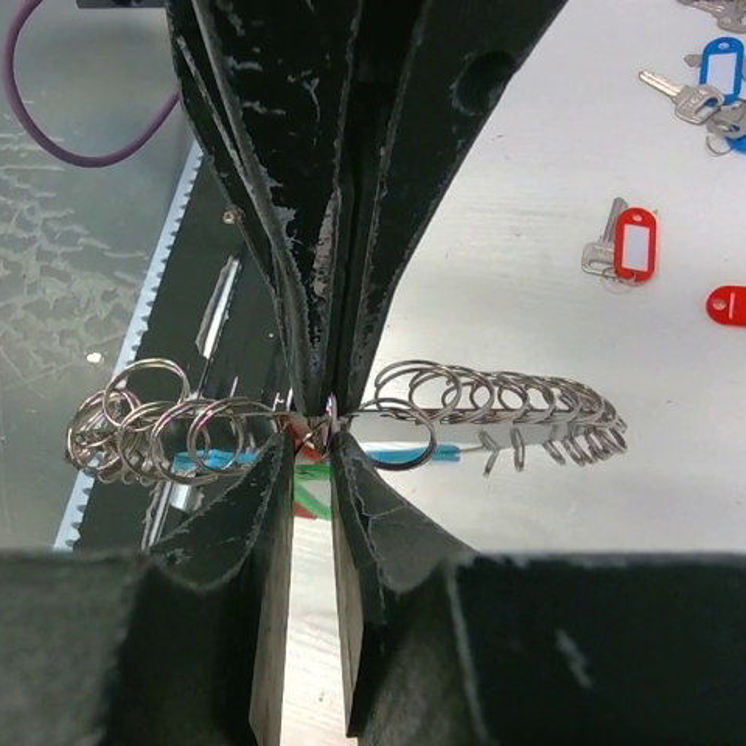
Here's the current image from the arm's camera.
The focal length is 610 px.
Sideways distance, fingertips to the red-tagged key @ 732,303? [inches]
right by 9
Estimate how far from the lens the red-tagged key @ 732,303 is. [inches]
13
